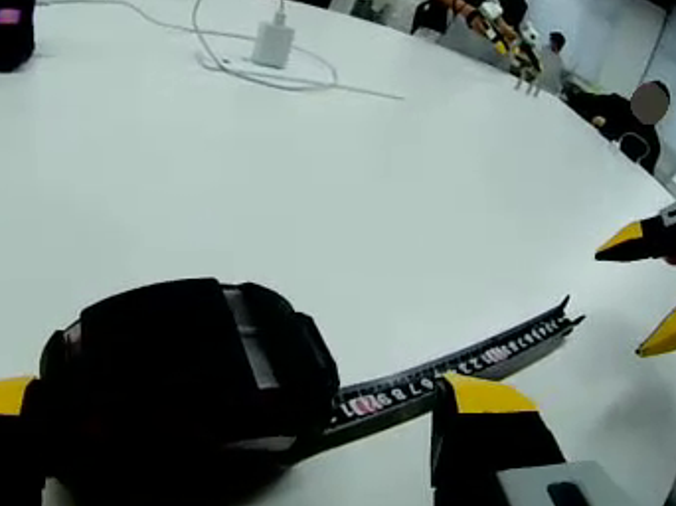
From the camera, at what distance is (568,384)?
0.25 metres

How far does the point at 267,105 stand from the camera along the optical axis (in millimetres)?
390

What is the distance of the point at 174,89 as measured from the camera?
0.35 meters

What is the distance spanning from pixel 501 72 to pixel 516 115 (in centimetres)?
71.5

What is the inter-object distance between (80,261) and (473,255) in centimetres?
27.7

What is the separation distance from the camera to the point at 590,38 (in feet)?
14.43

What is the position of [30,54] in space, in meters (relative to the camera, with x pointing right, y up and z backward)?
(-0.294, 0.188, -0.290)

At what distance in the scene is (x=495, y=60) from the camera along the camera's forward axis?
144.6 cm

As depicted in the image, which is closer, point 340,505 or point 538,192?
point 340,505

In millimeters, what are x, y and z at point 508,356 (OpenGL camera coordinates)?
(107, -65, -237)

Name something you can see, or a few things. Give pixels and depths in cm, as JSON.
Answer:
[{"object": "black tape measure case", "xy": [192, 372], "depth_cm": 8.2}]

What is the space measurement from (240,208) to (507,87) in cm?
115.0

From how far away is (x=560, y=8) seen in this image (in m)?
4.67

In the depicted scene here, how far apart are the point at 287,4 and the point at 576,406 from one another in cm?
99.0

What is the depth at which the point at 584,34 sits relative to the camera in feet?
14.66

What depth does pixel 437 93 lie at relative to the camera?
0.69 m

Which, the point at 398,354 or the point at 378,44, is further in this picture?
the point at 378,44

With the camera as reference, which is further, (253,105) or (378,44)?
(378,44)
